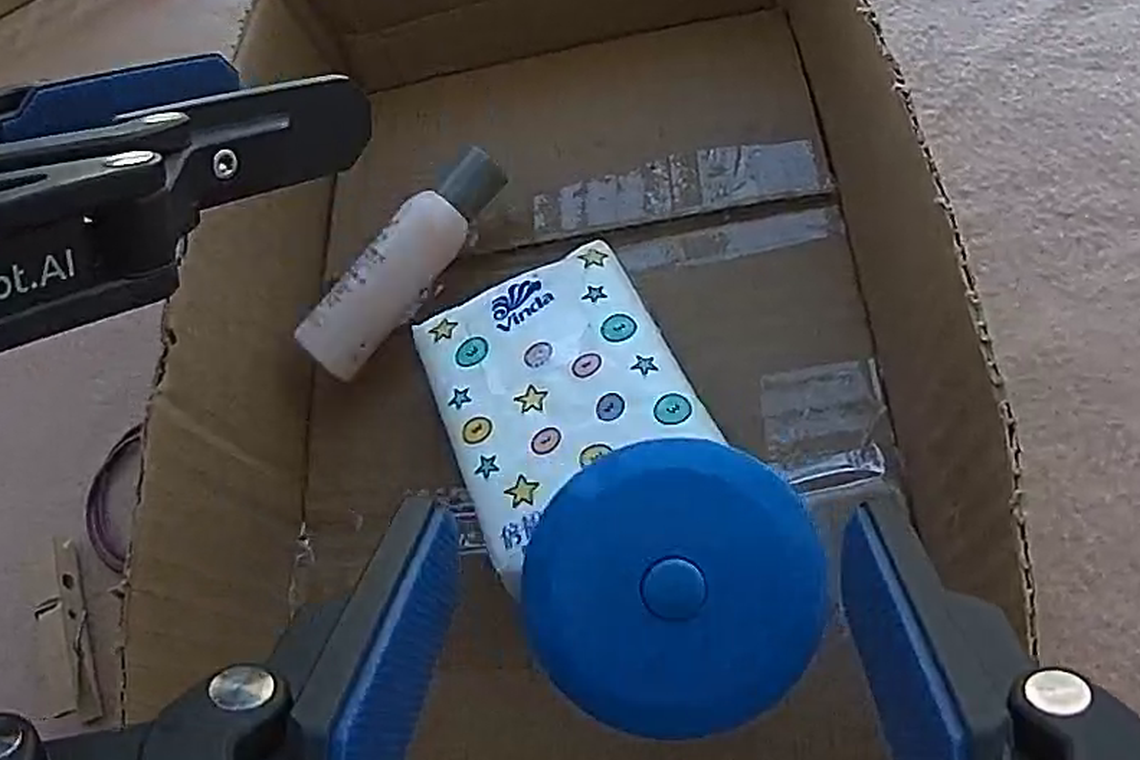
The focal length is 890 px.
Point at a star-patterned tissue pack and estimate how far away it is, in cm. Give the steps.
Pixel: (566, 369)
Endpoints: (457, 461), (663, 340)
Apparent span = sqrt((663 - 457)^2 + (461 - 340)^2) = 239 px
Actual span ≈ 5.3 cm
Depth = focal length * actual span / apparent span = 890 * 5.3 / 239 = 19.7 cm
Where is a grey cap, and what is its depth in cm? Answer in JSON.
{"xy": [469, 183], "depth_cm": 24.9}
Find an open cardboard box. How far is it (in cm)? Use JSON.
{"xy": [932, 215], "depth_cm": 16.7}
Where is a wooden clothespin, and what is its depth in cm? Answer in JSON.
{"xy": [72, 628], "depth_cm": 22.0}
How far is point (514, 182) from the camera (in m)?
0.26
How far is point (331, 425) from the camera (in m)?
0.23
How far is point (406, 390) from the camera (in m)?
0.23
